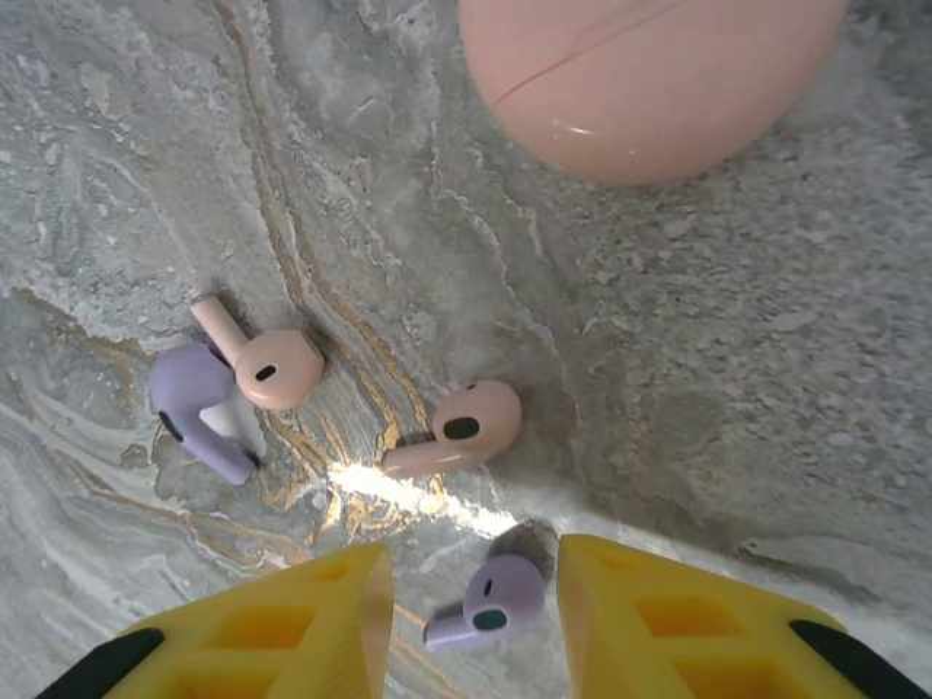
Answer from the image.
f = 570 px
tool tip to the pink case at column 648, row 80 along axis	0.8 centimetres
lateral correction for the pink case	right
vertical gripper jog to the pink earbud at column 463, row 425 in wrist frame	up by 2.1 centimetres
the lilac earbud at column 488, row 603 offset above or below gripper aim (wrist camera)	down by 1.2 centimetres
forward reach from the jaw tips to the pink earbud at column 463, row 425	1.0 centimetres
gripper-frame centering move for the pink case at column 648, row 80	right by 2.1 centimetres and up by 7.2 centimetres
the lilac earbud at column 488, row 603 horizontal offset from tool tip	right by 0.3 centimetres
